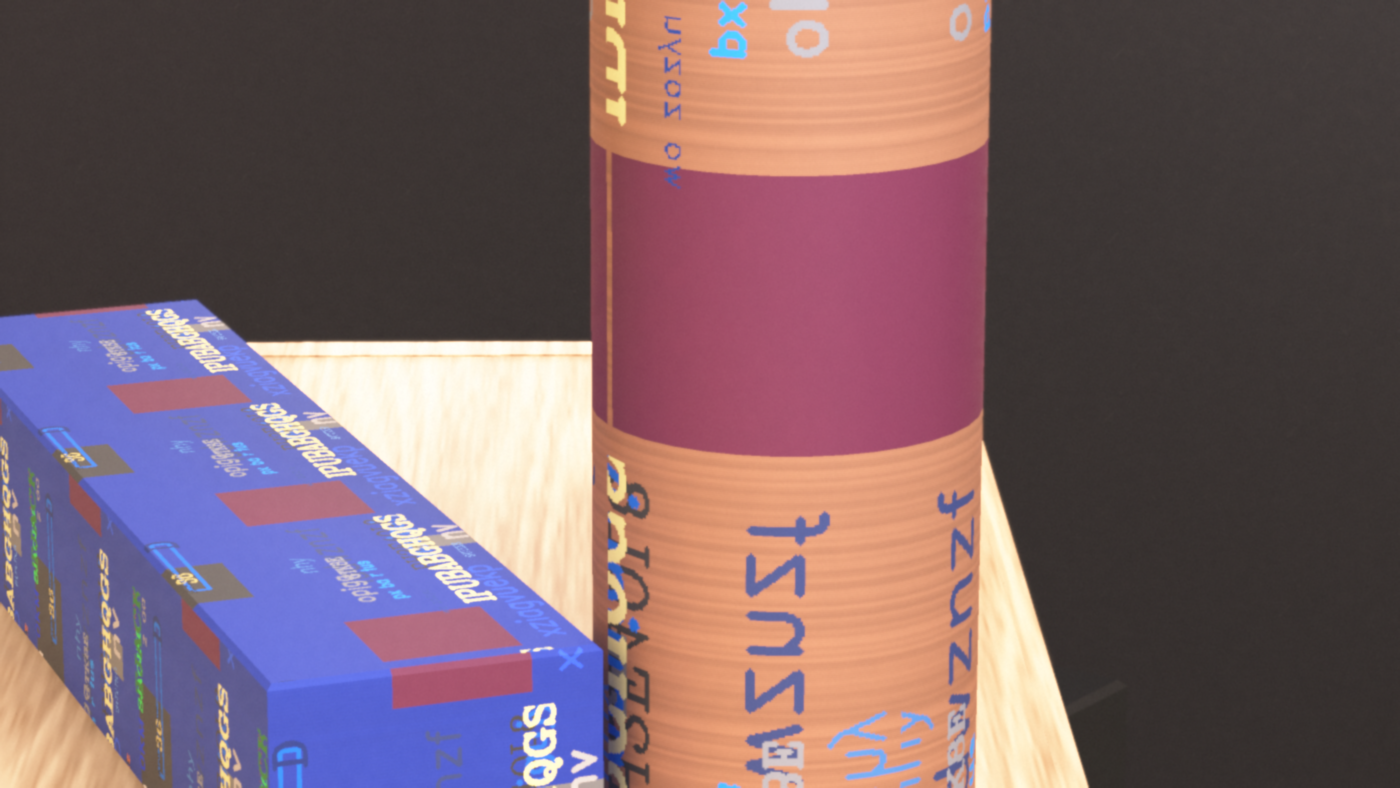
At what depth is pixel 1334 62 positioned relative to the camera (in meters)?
3.96

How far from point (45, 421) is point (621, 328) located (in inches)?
5.65

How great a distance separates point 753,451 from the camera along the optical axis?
22.81 inches

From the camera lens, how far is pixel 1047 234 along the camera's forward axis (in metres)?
4.08

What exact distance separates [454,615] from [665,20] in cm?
9.0

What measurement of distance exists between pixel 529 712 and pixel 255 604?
0.145 feet

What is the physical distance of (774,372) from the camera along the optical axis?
57.6cm

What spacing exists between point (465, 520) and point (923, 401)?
0.672ft

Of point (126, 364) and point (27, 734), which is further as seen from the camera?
point (126, 364)

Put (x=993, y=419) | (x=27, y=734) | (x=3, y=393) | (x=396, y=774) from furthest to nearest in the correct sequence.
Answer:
(x=993, y=419) > (x=3, y=393) > (x=27, y=734) > (x=396, y=774)

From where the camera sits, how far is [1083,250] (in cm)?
407.0

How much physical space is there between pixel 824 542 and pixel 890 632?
17mm

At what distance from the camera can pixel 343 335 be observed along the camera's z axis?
430.3 centimetres

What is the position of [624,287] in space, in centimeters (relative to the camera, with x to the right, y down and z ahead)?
(-1.0, -1.4, 58.5)

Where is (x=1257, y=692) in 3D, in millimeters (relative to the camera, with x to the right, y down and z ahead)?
(518, 277, 4131)

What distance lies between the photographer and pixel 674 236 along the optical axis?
1.890 ft

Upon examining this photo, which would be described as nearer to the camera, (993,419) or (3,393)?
(3,393)

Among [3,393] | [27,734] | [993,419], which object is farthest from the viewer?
[993,419]

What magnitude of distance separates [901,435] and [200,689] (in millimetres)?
104

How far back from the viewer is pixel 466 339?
14.000 feet

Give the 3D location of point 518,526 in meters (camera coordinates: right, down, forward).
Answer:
(-0.031, 0.023, 0.772)

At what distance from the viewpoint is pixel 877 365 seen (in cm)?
57.8
